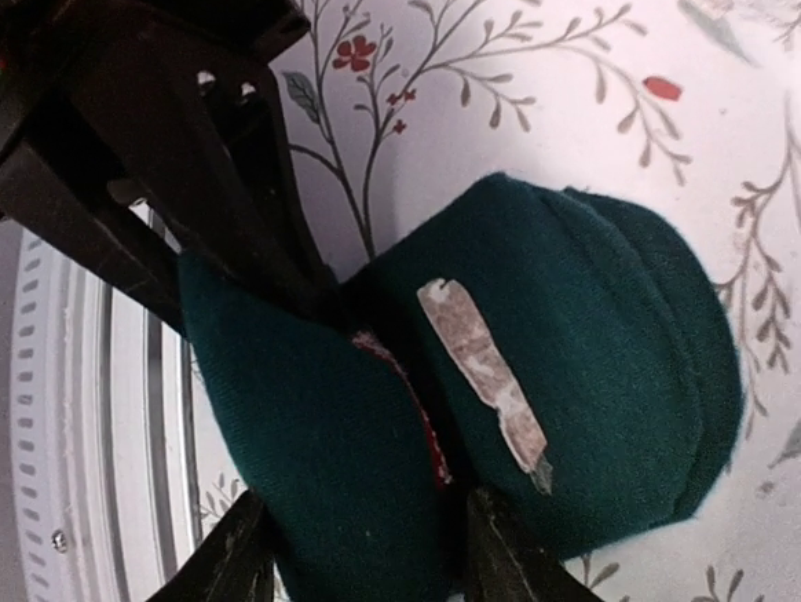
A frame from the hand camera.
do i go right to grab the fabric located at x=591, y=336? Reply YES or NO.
YES.
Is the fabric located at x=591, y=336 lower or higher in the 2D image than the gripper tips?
Higher.
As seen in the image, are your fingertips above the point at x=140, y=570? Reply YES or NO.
YES.
